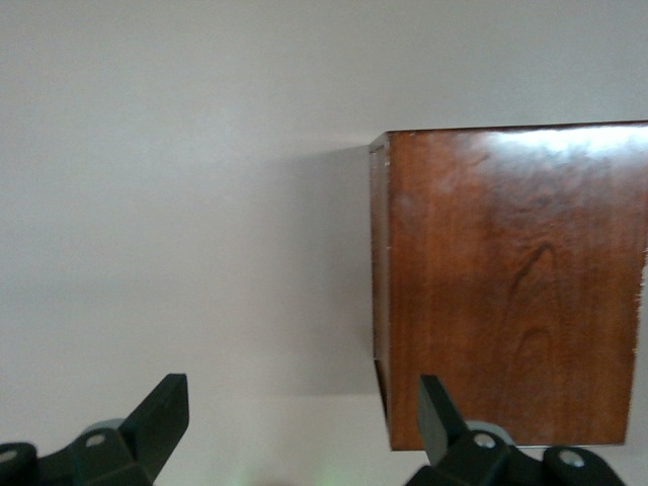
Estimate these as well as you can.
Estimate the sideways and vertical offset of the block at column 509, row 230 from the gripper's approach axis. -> right 19.0 cm and up 5.9 cm
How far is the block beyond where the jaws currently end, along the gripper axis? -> approx. 22.8 cm
